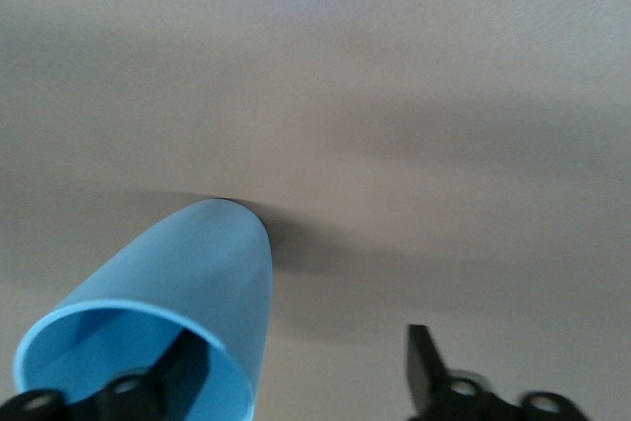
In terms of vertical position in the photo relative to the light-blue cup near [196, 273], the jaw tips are further down.
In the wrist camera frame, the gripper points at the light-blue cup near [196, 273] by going up.
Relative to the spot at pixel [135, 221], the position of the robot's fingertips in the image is lower.
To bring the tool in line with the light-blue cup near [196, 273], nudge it left.
